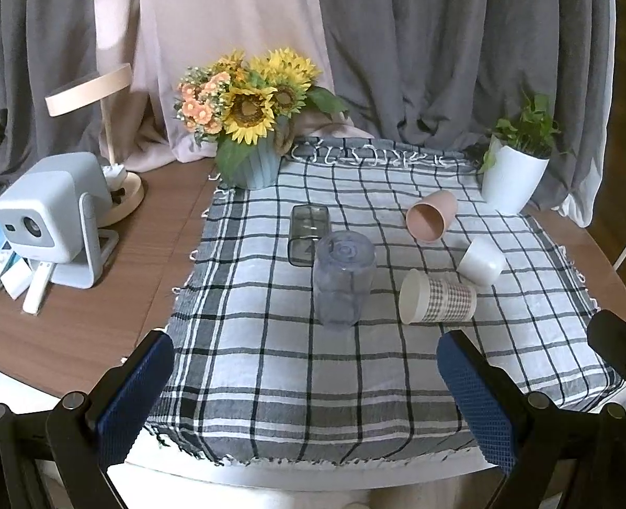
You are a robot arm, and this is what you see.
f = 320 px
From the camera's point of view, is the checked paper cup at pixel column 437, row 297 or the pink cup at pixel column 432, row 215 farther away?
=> the pink cup
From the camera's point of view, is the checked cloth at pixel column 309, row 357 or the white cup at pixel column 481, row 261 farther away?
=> the white cup
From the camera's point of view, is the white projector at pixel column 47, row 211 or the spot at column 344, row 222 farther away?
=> the spot at column 344, row 222
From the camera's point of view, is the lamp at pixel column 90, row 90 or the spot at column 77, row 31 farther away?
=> the spot at column 77, row 31
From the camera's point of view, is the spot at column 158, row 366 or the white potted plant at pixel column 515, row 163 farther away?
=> the white potted plant at pixel column 515, row 163
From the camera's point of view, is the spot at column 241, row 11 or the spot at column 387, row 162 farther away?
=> the spot at column 387, row 162
